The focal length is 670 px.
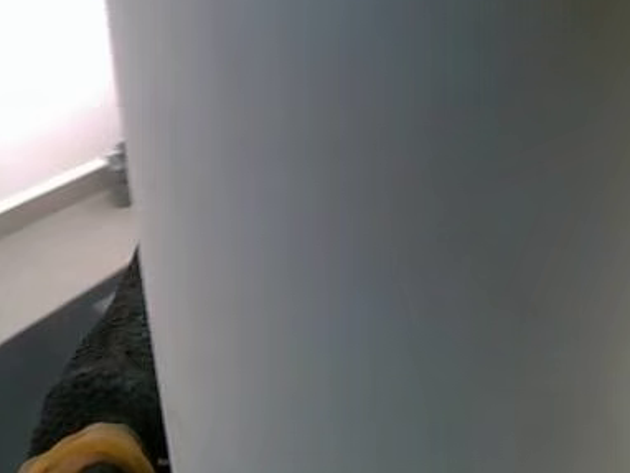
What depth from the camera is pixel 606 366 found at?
5.8 centimetres

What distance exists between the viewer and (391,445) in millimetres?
62

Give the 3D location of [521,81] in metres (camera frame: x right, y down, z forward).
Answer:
(0.015, -0.011, 0.047)

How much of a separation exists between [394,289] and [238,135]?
0.02 metres

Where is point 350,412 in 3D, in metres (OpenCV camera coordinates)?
(0.003, 0.015, 0.061)

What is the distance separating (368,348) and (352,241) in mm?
10

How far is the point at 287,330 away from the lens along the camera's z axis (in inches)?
2.26

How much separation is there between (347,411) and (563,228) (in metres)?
0.02

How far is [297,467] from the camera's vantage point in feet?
0.21

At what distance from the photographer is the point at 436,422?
0.199ft

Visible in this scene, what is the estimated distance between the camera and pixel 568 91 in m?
0.05

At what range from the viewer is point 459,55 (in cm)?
4.6

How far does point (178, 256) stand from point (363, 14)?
0.03 m

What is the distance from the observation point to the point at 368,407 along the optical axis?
0.197 feet

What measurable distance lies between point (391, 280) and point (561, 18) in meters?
0.02

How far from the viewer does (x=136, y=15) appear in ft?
0.17

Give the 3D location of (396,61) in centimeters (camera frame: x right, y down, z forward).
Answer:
(0.6, -1.2, 4.6)

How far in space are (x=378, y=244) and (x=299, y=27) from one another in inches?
0.70
